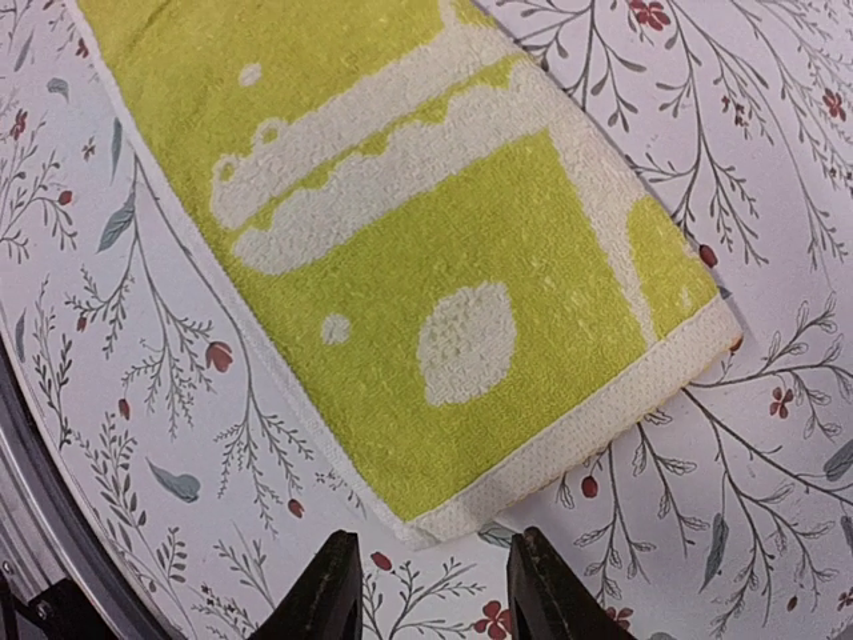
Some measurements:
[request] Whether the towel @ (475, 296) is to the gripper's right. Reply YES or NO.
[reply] YES
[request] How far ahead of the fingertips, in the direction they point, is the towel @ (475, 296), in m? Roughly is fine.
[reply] About 0.06 meters
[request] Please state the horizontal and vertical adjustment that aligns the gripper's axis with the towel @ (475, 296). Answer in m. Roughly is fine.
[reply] 0.01 meters right, 0.03 meters up
